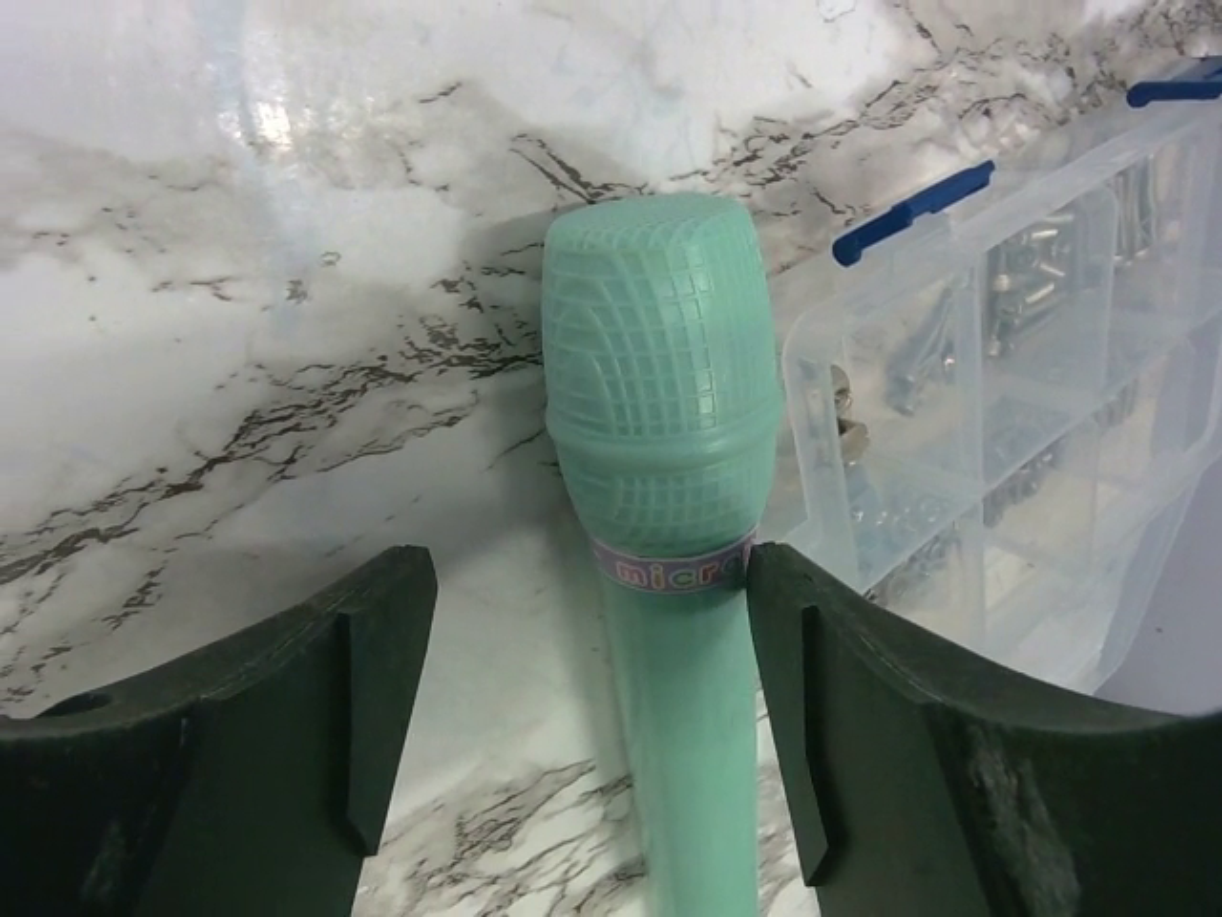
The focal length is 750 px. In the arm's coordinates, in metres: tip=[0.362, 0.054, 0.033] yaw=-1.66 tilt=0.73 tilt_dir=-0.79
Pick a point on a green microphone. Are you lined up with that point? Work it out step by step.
Green microphone: at (659, 342)
Going straight down, the gripper lands at: (585, 561)
Offset right in the picture ≈ 0.006 m
Offset up in the picture ≈ 0.046 m
Picture right, in the arm's axes = (cos(yaw), sin(yaw)) = (cos(-1.66), sin(-1.66)) = (-0.089, -0.996)
Picture up, in the arm's axes = (-sin(yaw), cos(yaw)) = (0.996, -0.089)
Move = offset right * picture right + offset up * picture up = 0.006 * (-0.089, -0.996) + 0.046 * (0.996, -0.089) = (0.045, -0.010) m
Goal = tip + move = (0.362, 0.054) + (0.045, -0.010) = (0.407, 0.044) m
Length of the move = sqrt(0.045^2 + (-0.010)^2) = 0.046 m
Lined up (within 0.02 m)? 0.046 >= 0.02, so no
